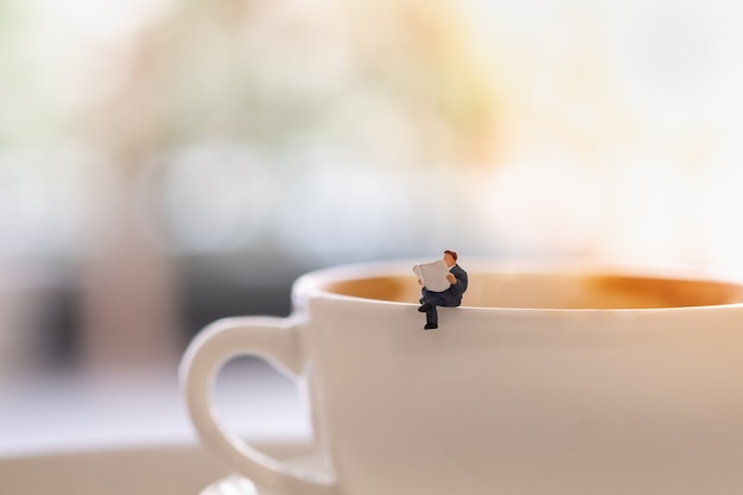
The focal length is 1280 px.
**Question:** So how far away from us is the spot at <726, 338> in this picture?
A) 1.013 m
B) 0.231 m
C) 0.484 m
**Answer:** B

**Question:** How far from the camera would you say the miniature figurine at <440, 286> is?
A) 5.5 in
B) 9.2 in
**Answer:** B

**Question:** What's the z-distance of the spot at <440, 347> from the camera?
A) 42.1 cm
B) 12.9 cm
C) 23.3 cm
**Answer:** C

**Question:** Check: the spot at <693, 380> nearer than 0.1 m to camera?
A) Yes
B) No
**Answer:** B

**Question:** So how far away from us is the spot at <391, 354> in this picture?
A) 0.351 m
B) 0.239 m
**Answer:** B

